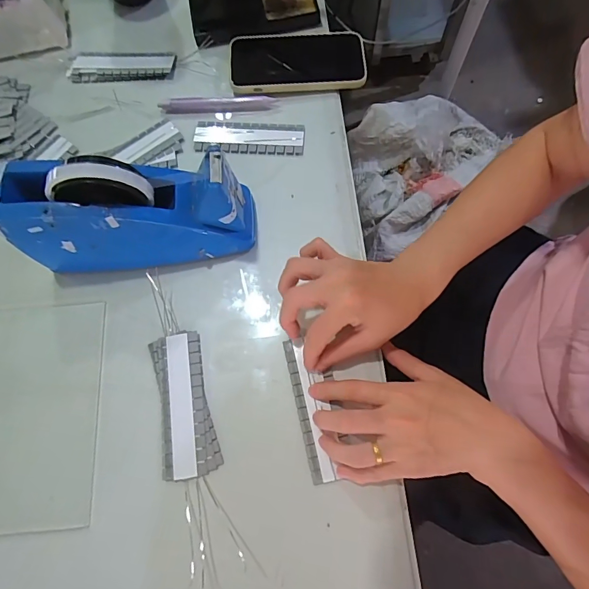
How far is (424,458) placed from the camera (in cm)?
31.1

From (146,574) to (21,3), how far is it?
24.17 inches

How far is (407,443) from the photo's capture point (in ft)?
1.022

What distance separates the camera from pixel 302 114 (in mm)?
456

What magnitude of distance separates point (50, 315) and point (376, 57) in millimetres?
1445

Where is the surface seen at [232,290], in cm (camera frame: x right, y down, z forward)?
(-6.2, -0.5, 40.4)

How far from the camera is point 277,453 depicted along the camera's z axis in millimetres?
358

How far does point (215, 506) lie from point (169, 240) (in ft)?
0.785

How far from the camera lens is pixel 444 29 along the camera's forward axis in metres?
1.264

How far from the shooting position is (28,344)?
0.395m

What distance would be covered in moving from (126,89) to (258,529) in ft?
1.638

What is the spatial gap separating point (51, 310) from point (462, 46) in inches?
43.98

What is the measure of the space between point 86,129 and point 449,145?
0.772m

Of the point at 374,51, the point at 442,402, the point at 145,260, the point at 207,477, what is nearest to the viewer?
the point at 442,402

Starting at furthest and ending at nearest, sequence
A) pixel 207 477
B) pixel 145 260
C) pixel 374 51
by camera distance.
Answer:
pixel 374 51 > pixel 145 260 > pixel 207 477

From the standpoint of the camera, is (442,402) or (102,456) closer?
(442,402)

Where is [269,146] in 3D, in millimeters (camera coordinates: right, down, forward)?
(-28, -169, 447)

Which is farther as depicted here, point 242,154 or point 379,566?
point 242,154

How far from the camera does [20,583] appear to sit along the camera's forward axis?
1.109 ft

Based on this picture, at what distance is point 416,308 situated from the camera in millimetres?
347

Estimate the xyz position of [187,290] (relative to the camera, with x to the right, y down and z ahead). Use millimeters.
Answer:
(-108, -5, 403)

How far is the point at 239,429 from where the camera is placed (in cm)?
36.2

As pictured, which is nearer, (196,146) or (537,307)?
(537,307)
